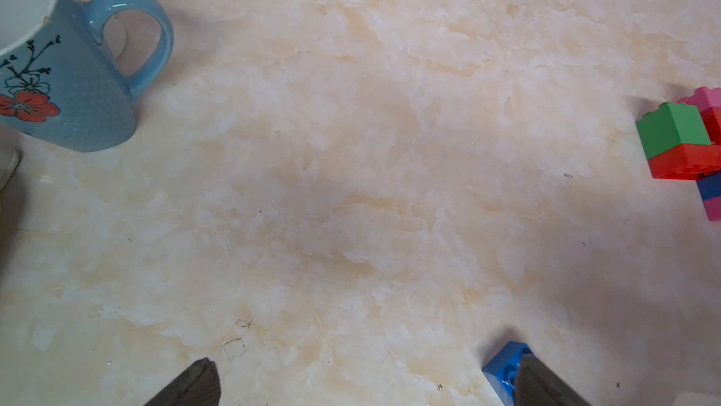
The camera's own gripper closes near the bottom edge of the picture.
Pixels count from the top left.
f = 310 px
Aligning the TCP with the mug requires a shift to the left.
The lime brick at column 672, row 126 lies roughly thirty-five centimetres from the fingertips.
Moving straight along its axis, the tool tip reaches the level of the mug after ten centimetres.
